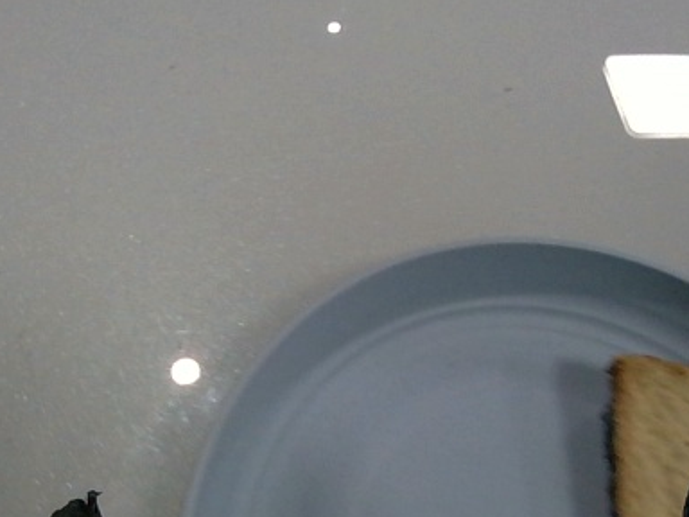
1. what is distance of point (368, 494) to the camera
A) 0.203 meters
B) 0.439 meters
A
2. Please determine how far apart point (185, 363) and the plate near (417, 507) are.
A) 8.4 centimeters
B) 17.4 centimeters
A
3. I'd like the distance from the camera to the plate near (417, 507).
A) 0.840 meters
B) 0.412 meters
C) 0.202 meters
C
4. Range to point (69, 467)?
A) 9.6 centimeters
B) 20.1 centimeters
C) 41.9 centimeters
B
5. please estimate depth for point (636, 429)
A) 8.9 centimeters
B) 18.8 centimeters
B
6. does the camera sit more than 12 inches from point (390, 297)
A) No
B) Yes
A
